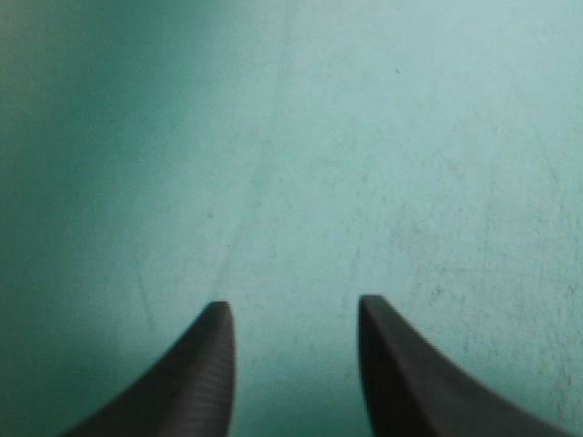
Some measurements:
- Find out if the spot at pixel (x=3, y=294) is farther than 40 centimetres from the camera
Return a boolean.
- false
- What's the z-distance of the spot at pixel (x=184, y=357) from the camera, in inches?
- 3.6 inches
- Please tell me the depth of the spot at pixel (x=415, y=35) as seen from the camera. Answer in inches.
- 14.3 inches
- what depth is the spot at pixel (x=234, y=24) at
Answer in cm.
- 29.9 centimetres
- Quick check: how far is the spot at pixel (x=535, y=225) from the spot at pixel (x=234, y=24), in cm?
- 24.5 centimetres
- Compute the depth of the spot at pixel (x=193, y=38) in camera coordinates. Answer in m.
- 0.284 metres
